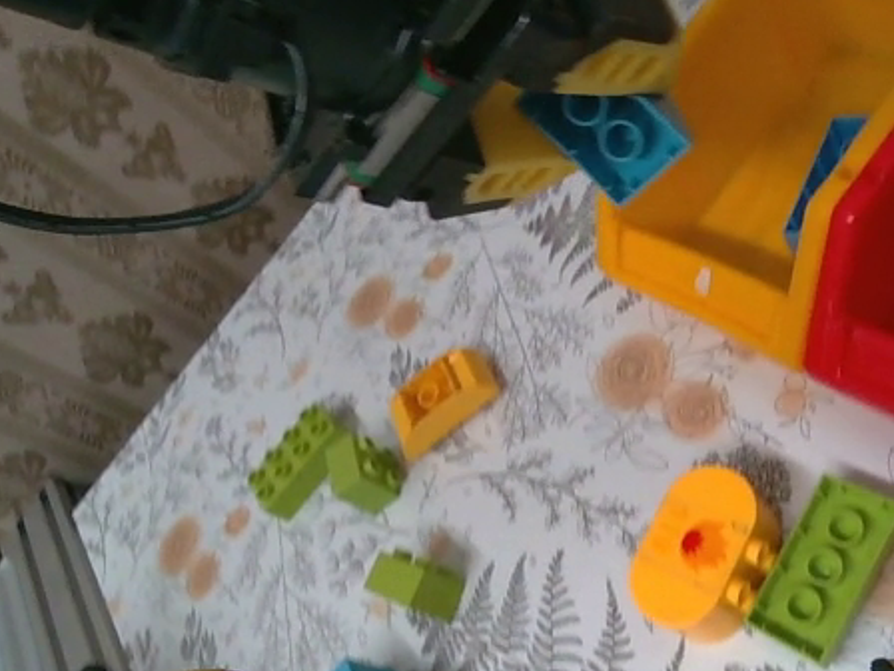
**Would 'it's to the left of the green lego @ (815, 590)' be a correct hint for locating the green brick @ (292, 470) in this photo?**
yes

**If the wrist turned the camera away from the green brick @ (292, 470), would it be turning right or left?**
right

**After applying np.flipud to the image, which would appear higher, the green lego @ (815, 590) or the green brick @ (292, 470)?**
the green lego

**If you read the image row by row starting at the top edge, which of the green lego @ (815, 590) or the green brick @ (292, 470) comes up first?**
the green brick

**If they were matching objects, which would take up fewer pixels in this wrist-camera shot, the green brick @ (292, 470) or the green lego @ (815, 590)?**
the green brick

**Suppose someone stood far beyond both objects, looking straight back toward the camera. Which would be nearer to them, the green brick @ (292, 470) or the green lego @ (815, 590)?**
the green brick

